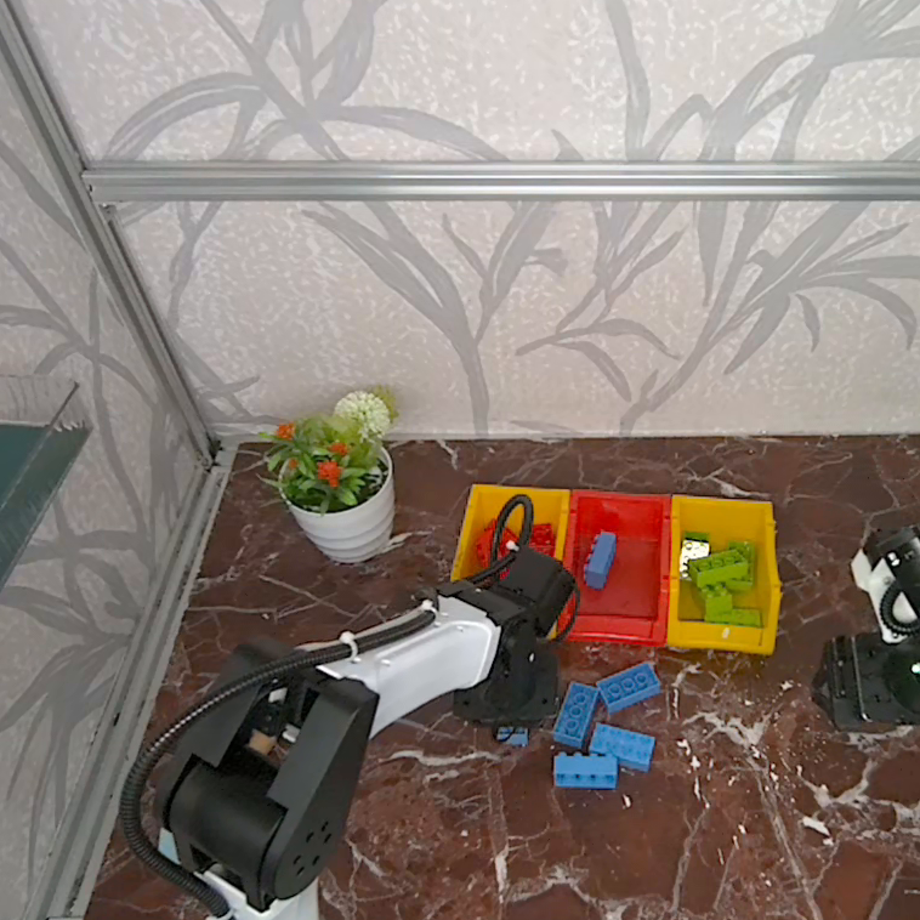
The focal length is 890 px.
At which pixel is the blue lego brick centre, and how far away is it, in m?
(631, 749), 0.933 m
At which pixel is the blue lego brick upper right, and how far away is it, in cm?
(632, 687), 96.7 cm
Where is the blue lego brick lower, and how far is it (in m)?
(573, 771), 0.904 m
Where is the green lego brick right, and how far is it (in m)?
(720, 609), 1.028 m
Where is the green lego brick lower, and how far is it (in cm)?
(723, 574), 104.3 cm
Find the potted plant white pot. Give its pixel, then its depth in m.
(334, 473), 0.986 m
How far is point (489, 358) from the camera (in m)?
1.173
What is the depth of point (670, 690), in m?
0.993
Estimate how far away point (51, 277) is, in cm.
94.2
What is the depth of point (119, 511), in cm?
107.8
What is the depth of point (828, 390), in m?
1.221
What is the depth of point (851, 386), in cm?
121.9
